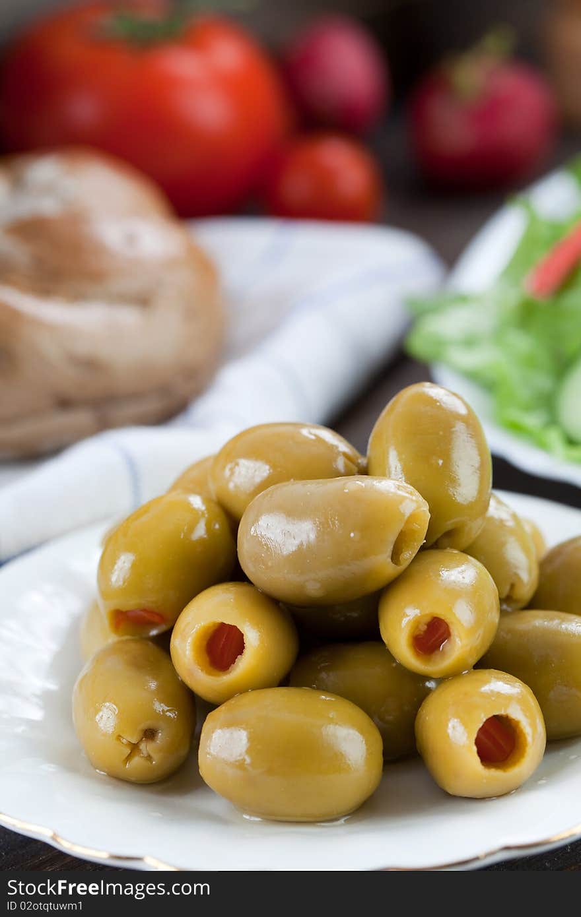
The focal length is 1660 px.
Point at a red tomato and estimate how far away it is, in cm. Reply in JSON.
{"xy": [325, 181], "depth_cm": 43.5}
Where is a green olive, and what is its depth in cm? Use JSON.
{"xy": [329, 538], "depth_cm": 21.6}
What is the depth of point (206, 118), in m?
0.412
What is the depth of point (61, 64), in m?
0.406
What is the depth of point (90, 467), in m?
0.295
